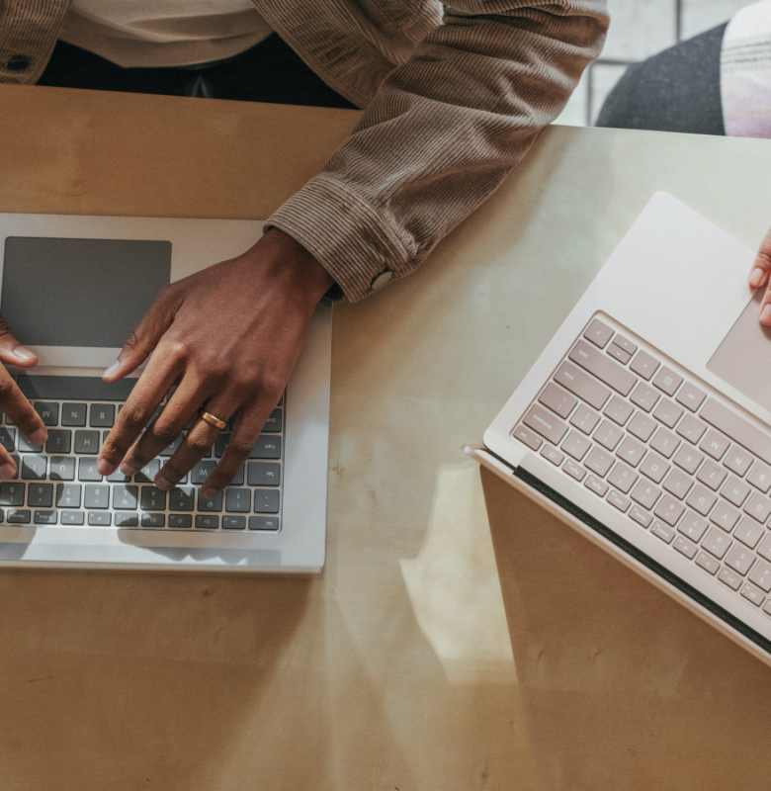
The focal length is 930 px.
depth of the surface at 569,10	24 in
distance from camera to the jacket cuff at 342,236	24 in
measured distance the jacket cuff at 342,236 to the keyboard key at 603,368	7 in
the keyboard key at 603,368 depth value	24 in
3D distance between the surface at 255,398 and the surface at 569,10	13 in
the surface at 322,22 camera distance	26 in
